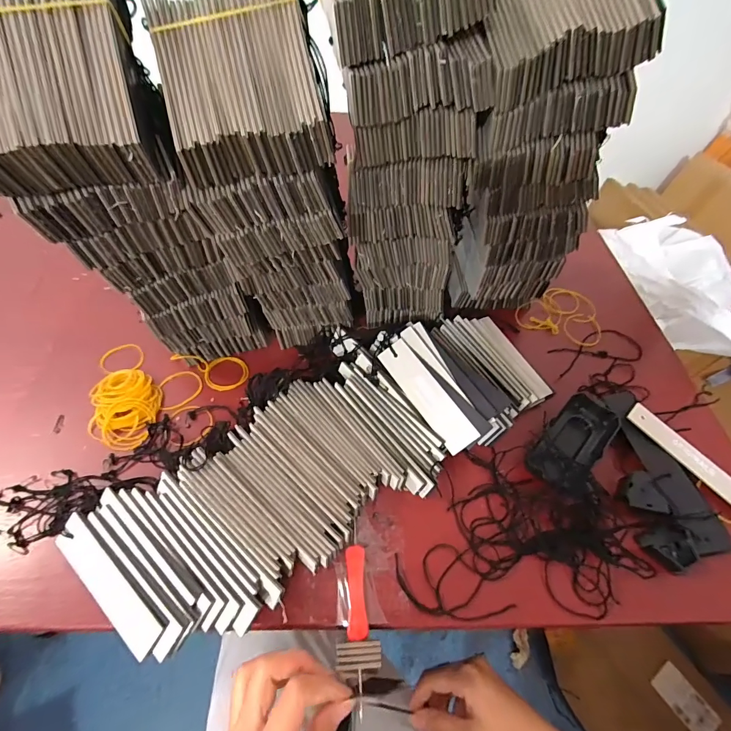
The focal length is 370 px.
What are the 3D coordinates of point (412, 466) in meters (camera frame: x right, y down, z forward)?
(0.042, 0.090, 0.333)

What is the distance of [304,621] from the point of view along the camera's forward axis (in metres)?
0.289

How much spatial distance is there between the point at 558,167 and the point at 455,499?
29.8 cm

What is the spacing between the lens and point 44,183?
8.50 inches

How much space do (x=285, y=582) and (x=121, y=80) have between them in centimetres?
35.7

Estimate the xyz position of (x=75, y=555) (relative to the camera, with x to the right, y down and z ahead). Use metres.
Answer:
(-0.237, 0.156, 0.305)

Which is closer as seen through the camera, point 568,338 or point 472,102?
point 472,102

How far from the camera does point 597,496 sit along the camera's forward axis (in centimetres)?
33.9

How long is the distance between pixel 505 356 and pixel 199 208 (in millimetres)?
338

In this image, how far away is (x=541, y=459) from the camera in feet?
1.136

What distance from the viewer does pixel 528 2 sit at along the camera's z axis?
242 millimetres

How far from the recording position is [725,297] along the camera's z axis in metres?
0.613

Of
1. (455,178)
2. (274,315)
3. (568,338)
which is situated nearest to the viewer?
(455,178)

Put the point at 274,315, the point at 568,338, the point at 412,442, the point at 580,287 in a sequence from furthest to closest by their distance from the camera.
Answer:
the point at 580,287, the point at 568,338, the point at 274,315, the point at 412,442

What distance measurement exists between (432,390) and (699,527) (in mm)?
258

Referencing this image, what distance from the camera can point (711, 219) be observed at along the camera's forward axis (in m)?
0.881

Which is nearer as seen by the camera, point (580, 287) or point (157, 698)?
point (580, 287)

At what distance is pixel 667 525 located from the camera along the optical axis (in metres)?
0.330

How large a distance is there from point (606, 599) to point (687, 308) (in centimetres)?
32.7

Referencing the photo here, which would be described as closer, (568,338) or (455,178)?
(455,178)

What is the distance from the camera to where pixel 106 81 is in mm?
210

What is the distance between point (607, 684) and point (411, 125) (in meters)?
1.208

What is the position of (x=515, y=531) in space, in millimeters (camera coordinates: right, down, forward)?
(132, 146, 329)
